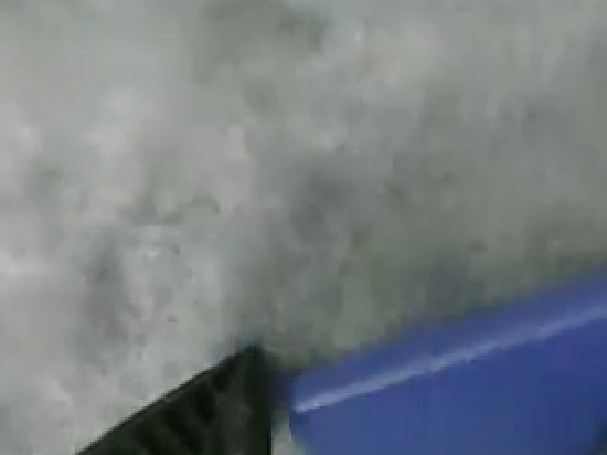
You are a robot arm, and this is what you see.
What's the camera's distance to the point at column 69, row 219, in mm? Somewhere near 111 mm.
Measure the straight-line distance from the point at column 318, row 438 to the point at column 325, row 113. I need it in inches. Somewhere around 1.5 in.
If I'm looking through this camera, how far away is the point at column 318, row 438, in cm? The point at column 318, row 438 sits about 11.4 cm away.
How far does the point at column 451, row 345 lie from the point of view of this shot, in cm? About 11.1 cm.
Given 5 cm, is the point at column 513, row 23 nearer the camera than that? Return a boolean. false
